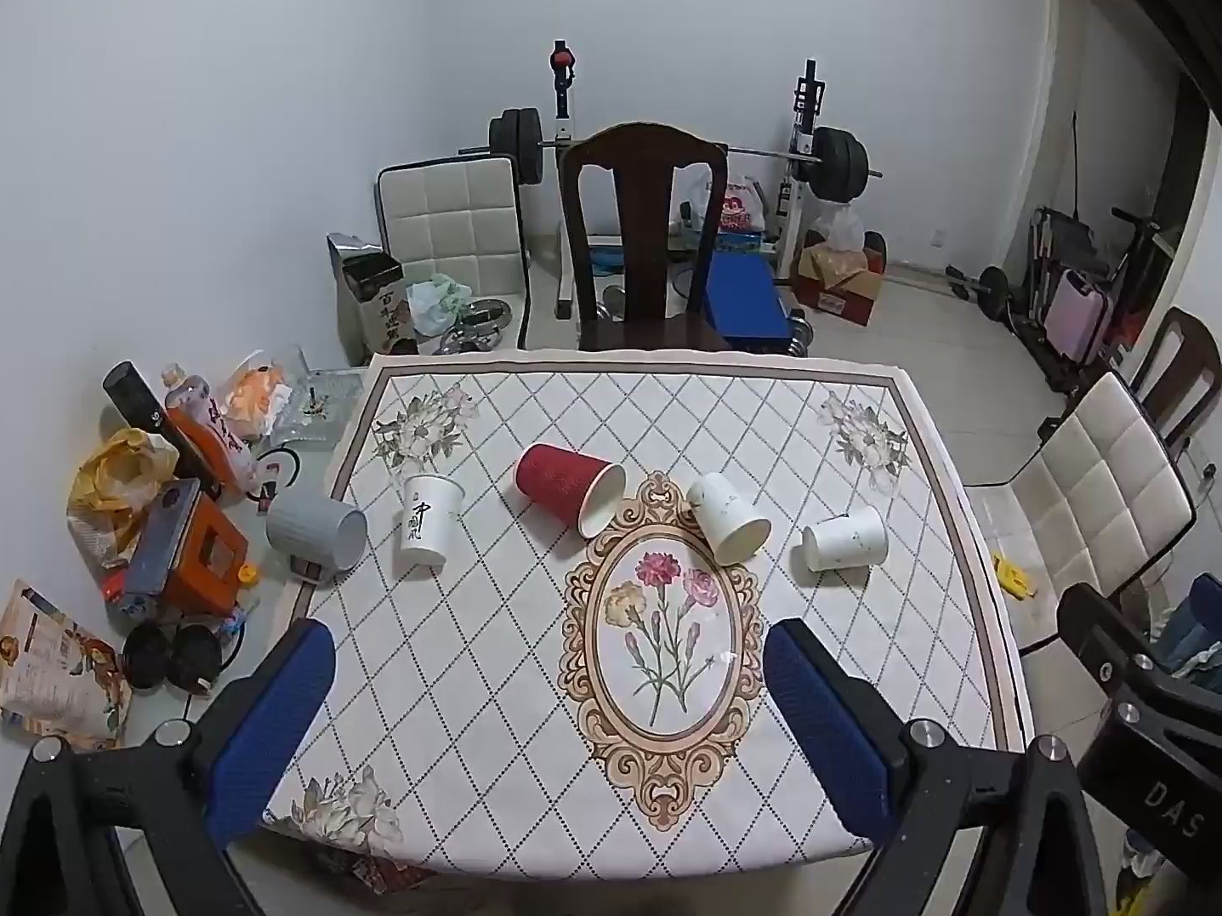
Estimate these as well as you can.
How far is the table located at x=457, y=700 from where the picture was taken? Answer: approximately 0.494 metres
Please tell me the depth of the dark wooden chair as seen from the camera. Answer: approximately 1.242 metres
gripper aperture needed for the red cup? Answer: approximately 0.079 metres
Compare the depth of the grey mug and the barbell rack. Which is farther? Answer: the barbell rack
